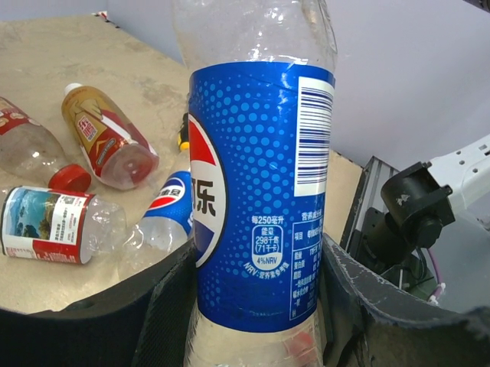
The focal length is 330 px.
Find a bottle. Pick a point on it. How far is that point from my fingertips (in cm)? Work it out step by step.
Where the fingertips would meet: pixel (261, 240), depth ~ 14.8 cm
Bottle: pixel (22, 147), depth ~ 34.7 cm
Forward = object depth - fingertip depth = 34.7 - 14.8 = 19.9 cm
Right of the fingertips ~ -26.6 cm
Down from the fingertips ~ -6.6 cm
Straight-line distance = sqrt(forward**2 + right**2 + down**2) = sqrt(19.9**2 + (-26.6)**2 + (-6.6)**2) = 33.9 cm
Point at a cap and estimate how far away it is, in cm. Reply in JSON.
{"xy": [72, 179], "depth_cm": 35.0}
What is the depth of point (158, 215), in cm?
33.8
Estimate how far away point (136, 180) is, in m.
0.408
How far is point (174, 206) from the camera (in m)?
0.348
